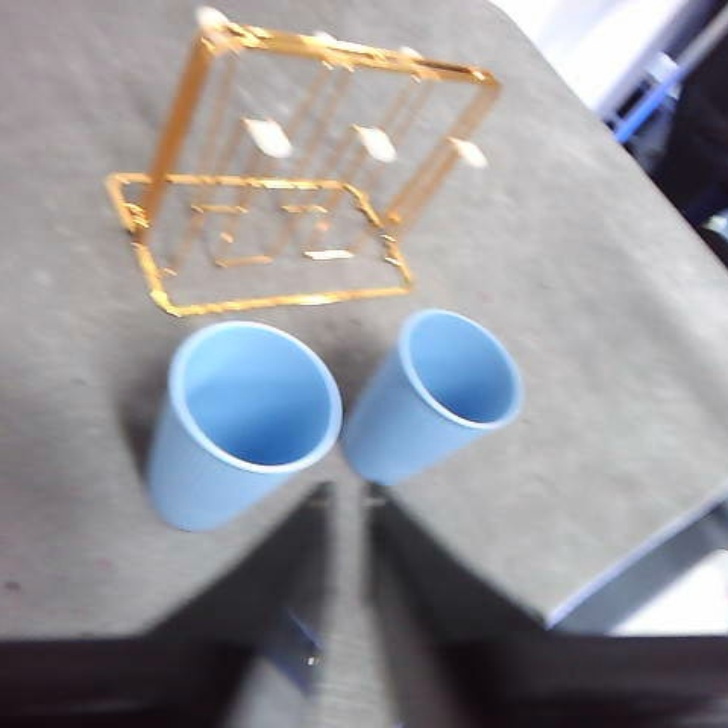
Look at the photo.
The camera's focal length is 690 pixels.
Q: How far apart are the jaw tips and the pale blue cup seen at x=251, y=416? Report lengths in millimetres.
A: Around 265 mm, I'd say.
